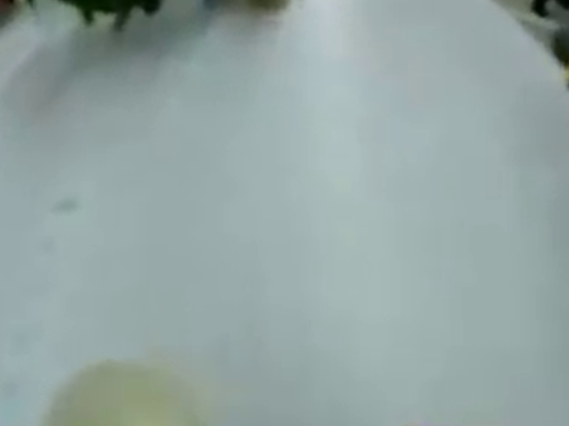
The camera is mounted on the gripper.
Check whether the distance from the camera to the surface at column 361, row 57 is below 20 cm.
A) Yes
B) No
B) No
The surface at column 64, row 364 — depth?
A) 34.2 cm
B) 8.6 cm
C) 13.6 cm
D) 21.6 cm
D) 21.6 cm
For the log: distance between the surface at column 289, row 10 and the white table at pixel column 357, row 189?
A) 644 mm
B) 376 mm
B) 376 mm
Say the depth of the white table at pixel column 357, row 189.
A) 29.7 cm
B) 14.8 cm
A) 29.7 cm
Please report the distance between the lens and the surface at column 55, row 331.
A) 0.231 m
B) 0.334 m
A) 0.231 m
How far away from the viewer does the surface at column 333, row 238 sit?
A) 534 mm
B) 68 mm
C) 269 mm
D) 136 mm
C) 269 mm
